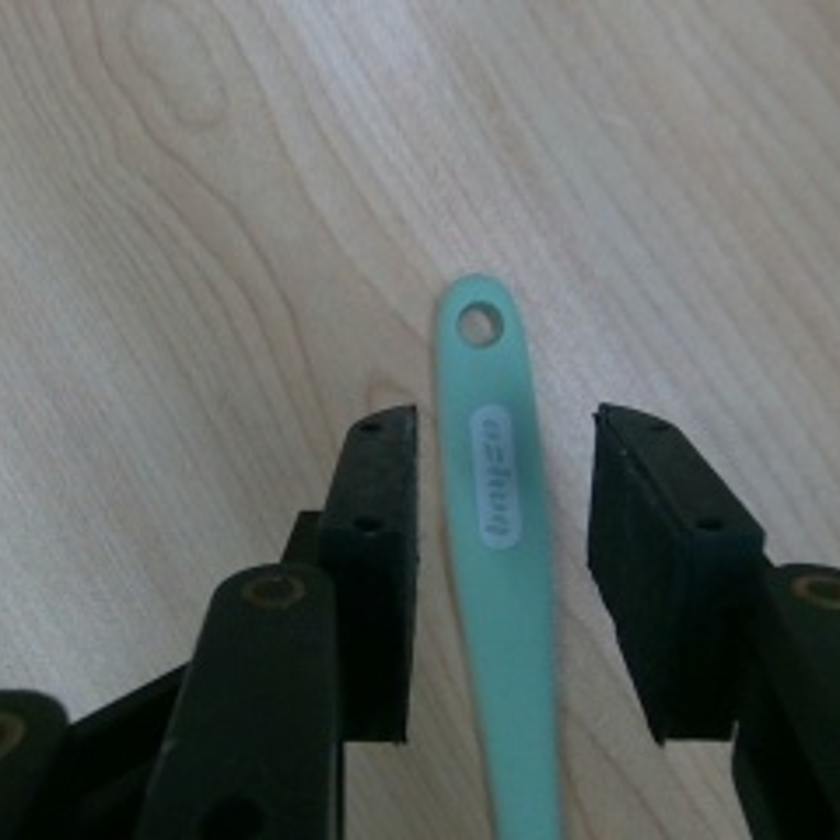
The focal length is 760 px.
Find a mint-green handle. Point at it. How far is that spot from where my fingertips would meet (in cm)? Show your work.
Where the fingertips would meet: at (502, 478), depth ≈ 11.2 cm
Mint-green handle: at (488, 411), depth ≈ 13.5 cm
Forward = object depth − fingertip depth = 13.5 − 11.2 = 2.3 cm
Right of the fingertips ≈ -0.1 cm
Down from the fingertips ≈ -1.0 cm
Distance = √(forward² + right² + down²) = √(2.3² + (-0.1)² + (-1.0)²) = 2.5 cm
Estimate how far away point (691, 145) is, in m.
0.14
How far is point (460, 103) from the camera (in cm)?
13.3
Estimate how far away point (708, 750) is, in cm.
14.2
